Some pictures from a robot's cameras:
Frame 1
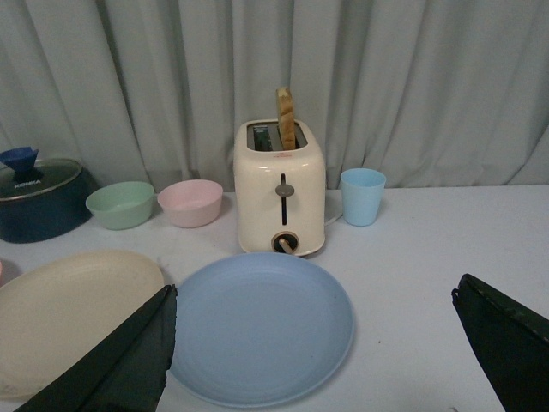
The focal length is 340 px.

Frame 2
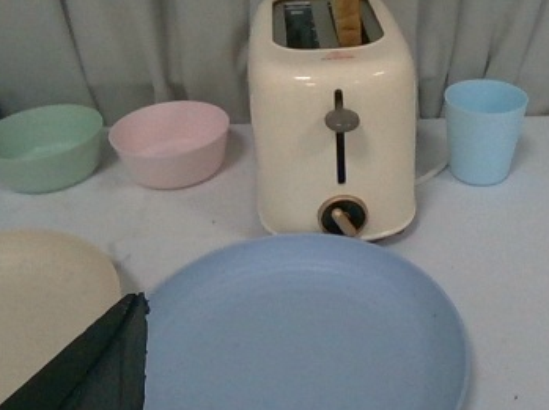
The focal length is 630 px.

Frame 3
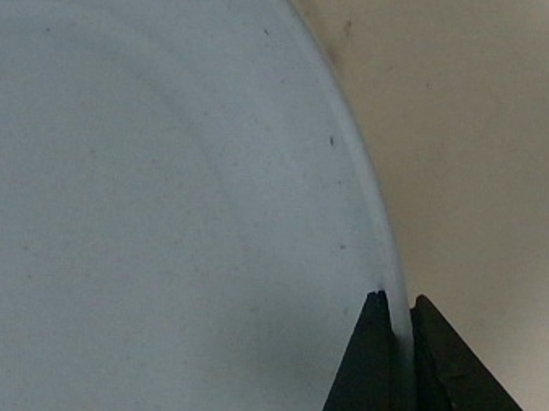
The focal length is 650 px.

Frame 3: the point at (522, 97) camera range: 8.4 in
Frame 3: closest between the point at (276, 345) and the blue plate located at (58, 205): the point at (276, 345)
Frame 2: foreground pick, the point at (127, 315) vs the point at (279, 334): the point at (127, 315)
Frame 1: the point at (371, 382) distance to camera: 13.7 in
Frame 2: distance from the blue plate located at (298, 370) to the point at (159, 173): 10.2 in
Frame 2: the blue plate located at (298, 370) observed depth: 16.5 in
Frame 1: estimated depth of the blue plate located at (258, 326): 16.1 in
